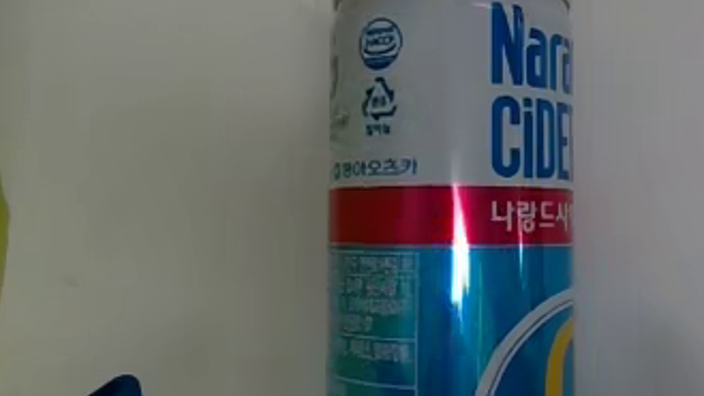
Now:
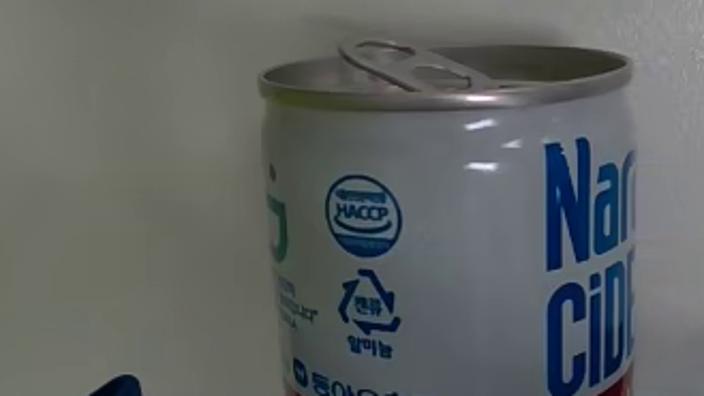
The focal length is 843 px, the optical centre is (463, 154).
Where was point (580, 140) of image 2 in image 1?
[516, 6]
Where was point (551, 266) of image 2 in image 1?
[494, 80]
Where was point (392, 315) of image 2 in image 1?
[392, 105]
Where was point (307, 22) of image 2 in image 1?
hidden
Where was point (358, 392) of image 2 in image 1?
[369, 164]
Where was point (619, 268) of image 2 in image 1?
[548, 105]
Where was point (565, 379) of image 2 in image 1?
[505, 163]
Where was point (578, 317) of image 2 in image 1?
[514, 122]
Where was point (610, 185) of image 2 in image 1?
[539, 43]
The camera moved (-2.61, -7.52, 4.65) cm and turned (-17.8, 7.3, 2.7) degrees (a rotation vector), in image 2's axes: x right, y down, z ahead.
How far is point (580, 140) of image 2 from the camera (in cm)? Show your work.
Match in image 1: (516, 6)
Lens distortion: small
Without the rotation = (516, 6) rotated by (17.8, -7.3, -2.7) degrees = (393, -290)
Shift in y = -290 - 140 = -430 px
Pixels from centre = -290 - 154 = -444 px
Depth = (focal length * move down - pixels from centre * move ahead) / shift = (843 * (-7.52) - (-444) * 4.65) / (-430) = (-6339.36 - (-2064.6)) / (-430) = -4274.76 / (-430) = 9.9 cm
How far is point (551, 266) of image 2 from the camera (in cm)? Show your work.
Match in image 1: (494, 80)
Lens distortion: small
Without the rotation = (494, 80) rotated by (17.8, -7.3, -2.7) degrees = (373, -201)
Shift in y = -201 - 266 = -467 px
Pixels from centre = -201 - 154 = -355 px
Depth = (focal length * move down - pixels from centre * move ahead) / shift = (843 * (-7.52) - (-355) * 4.65) / (-467) = (-6339.36 - (-1650.75)) / (-467) = -4688.61 / (-467) = 10.0 cm
